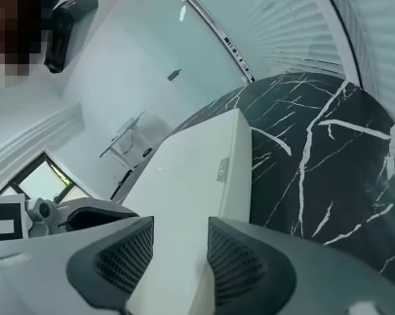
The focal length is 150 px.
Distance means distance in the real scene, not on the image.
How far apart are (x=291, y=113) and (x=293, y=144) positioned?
3.37 inches

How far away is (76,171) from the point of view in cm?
241.9

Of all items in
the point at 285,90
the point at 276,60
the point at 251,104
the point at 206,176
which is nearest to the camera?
the point at 206,176

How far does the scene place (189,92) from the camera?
80.54 inches

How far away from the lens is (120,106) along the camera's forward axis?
240.2cm

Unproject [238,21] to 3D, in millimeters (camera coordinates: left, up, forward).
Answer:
(-221, 666, 557)

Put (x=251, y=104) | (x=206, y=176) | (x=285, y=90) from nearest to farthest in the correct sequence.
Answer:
(x=206, y=176) < (x=285, y=90) < (x=251, y=104)

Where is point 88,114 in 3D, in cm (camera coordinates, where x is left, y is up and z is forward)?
(233.2, 91.1, 258.7)

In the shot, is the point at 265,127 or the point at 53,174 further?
the point at 53,174

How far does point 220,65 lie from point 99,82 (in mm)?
2125

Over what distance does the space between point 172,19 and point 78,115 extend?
2.801 meters

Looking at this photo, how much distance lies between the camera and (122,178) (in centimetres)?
328.3

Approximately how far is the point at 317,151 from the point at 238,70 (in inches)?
82.43

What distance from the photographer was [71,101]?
2.442 m

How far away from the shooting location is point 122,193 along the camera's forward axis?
54.1 centimetres

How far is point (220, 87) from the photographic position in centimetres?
198.4

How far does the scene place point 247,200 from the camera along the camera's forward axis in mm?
181

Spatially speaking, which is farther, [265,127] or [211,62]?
[211,62]

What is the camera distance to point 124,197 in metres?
0.491

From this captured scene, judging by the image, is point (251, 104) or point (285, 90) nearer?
point (285, 90)

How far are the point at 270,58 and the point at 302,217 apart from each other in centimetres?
71.8

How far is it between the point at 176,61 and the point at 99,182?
2808 millimetres

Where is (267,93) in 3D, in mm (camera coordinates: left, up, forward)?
(-194, 171, 366)
